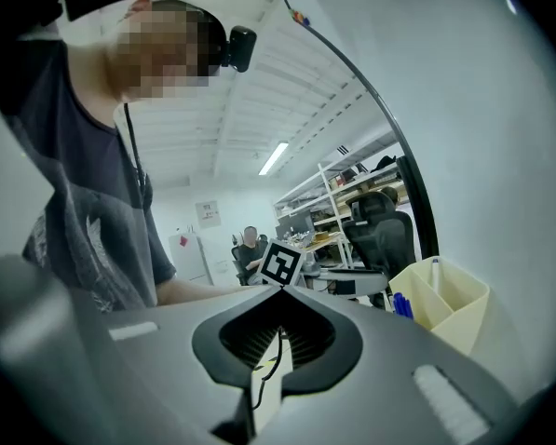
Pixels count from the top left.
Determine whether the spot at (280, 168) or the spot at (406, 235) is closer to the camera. It's the spot at (406, 235).
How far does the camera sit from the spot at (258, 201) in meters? 3.33 m or so.
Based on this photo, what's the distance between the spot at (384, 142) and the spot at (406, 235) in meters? They're about 1.62 m apart.
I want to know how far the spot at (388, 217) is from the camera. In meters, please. Roughly 0.60 m.
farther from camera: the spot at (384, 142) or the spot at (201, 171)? The spot at (201, 171) is further away.
